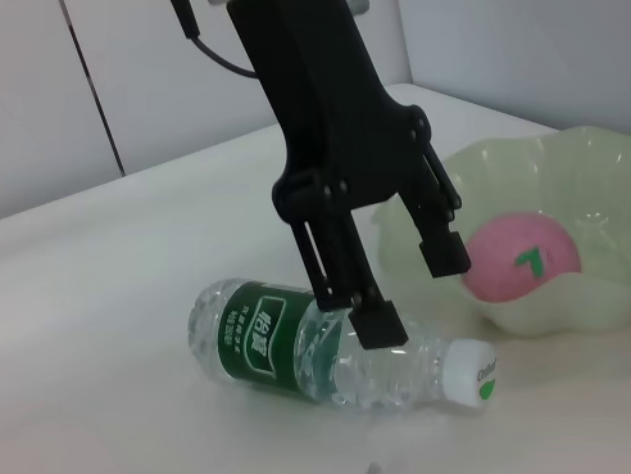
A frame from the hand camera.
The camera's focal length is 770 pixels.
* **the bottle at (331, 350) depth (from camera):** 40.7 centimeters
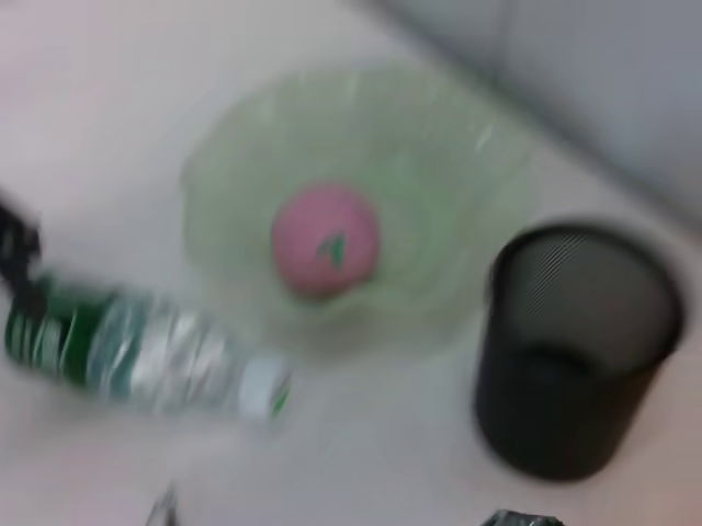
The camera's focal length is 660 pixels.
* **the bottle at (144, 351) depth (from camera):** 34.7 centimeters
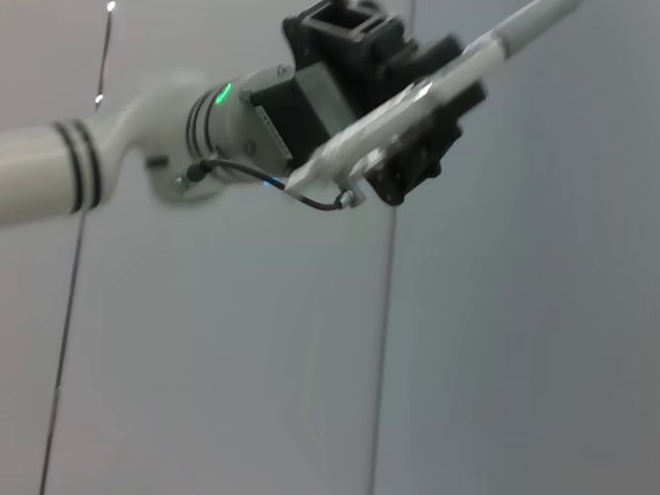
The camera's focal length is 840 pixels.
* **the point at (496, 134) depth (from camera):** 87.5 centimeters
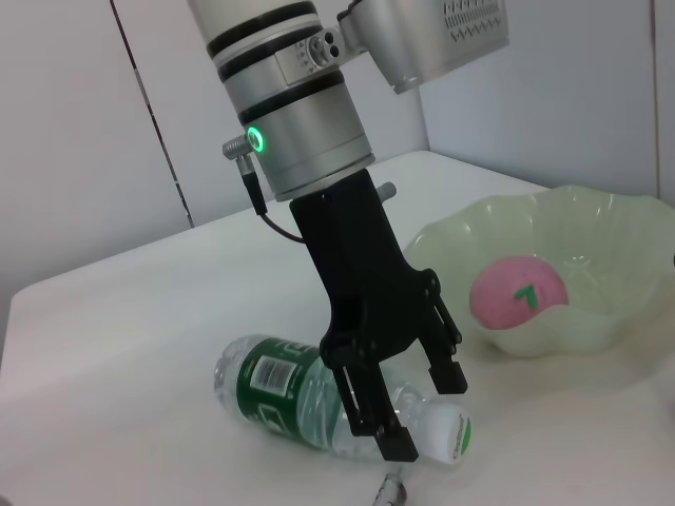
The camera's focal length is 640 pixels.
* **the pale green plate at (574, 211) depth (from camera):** 54.9 centimeters
